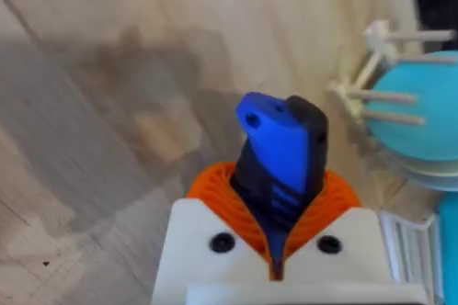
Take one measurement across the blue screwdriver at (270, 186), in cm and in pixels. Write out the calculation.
Actual size ~ 4.8 cm
Endpoints: (230, 183), (321, 190)
Size in pixels = sqrt((321 - 230)**2 + (190 - 183)**2) = 91 px
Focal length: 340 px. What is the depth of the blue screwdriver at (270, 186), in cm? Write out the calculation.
Depth = focal length * actual size / size in pixels = 340 * 4.8 / 91 = 17.9 cm
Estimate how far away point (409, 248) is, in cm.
39.8
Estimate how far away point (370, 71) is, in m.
0.304
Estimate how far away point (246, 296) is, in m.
0.100
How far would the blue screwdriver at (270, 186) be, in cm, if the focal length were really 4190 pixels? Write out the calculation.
Depth = focal length * actual size / size in pixels = 4190 * 4.8 / 91 = 221.0 cm
